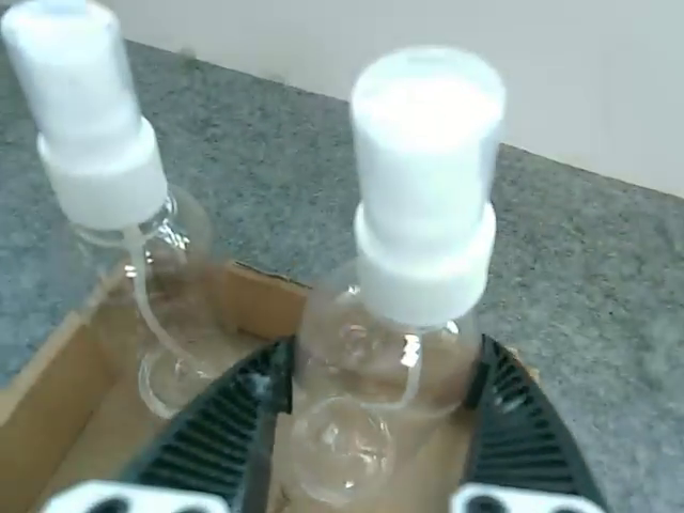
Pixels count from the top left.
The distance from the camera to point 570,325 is 0.226m.
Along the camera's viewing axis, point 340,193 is 0.264m out.
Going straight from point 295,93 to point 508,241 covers 0.168m.
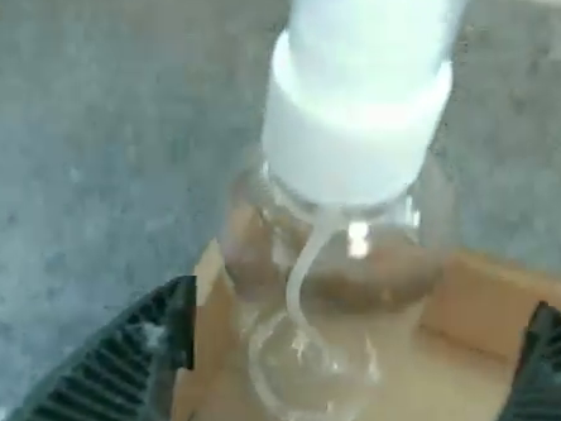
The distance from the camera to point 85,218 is 0.198m.
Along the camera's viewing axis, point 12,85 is 0.236m out.
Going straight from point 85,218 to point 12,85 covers 0.081m.
